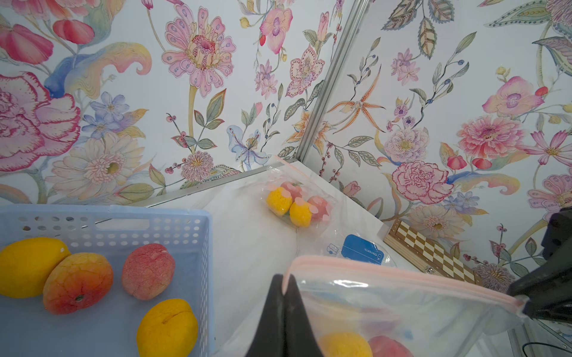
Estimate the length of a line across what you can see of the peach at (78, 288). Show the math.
Actual span ≈ 6.3 cm
Edge pixels: (68, 256), (85, 308)
Span in pixels = √((85 − 68)² + (308 − 256)²) = 55 px
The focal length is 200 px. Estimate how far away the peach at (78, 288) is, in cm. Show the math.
Distance = focal length × actual span / span in pixels = 200 × 6.3 / 55 = 22.9 cm
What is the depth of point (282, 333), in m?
0.063
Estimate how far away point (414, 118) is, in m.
0.619
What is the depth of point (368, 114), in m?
0.702
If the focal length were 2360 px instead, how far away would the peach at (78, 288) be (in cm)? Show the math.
Distance = focal length × actual span / span in pixels = 2360 × 6.3 / 55 = 270.3 cm
